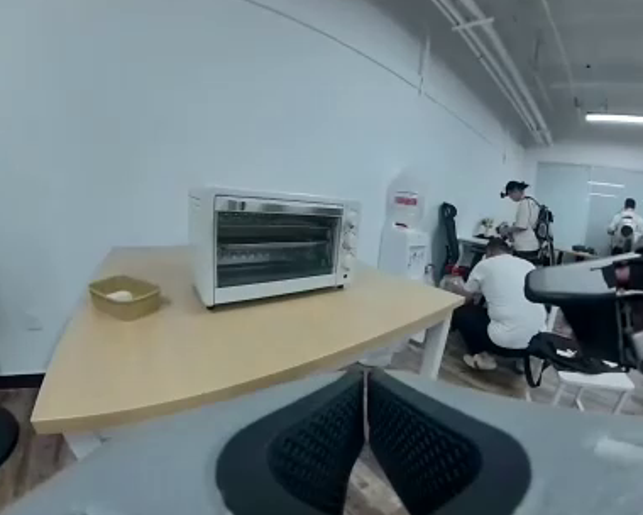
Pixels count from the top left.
Which is the far one, the spot at pixel [261, 34] or the toaster oven at [273, 246]?
the spot at pixel [261, 34]

How far does the camera sit from the spot at pixel [550, 66]?
approx. 2.36 m

For the log: distance between the spot at pixel [550, 66] and the toaster oven at [273, 246]?
approx. 4.88 m

If you measured from the camera, would the spot at pixel [430, 95] or the spot at pixel [391, 38] be closer?
the spot at pixel [391, 38]

How far away does the spot at pixel [474, 39] sit from the point where this was shot?
approx. 1.66 m

How far are the spot at pixel [489, 319] and the spot at pixel [261, 34] from each other?
approx. 2.25 m

